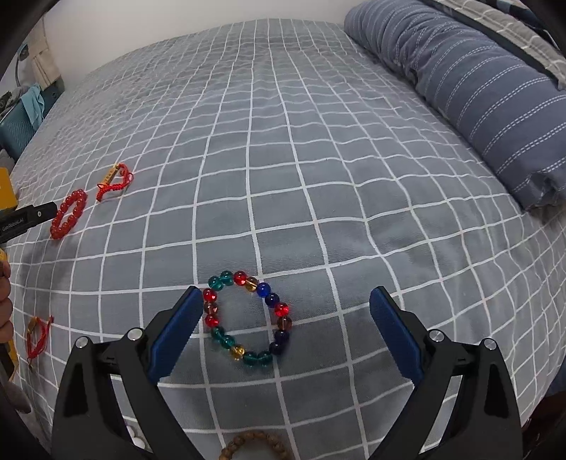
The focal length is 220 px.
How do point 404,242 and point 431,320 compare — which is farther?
point 404,242

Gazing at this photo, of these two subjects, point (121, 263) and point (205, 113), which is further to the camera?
point (205, 113)

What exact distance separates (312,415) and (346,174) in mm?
211

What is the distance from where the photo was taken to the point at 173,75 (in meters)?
0.41

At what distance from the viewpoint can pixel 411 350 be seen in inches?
2.51

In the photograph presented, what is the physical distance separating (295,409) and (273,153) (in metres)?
0.23

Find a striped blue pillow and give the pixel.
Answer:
(488, 88)

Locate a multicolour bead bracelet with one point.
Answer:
[247, 318]

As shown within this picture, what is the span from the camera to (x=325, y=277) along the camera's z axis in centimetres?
15.6

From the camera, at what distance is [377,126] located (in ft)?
0.88

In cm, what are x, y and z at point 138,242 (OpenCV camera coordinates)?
(-13.6, 1.1, 16.3)

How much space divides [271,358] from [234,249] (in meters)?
0.09

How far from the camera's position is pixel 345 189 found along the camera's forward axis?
19.7cm

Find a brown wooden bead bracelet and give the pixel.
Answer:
[255, 446]

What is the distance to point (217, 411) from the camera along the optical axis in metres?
0.10

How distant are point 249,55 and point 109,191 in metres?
0.54

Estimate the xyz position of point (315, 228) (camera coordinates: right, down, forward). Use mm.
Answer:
(21, -2, 176)

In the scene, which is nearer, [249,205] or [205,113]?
[249,205]

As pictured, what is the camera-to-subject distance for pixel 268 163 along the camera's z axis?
0.21 m

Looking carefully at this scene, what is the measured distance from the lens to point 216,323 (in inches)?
5.35
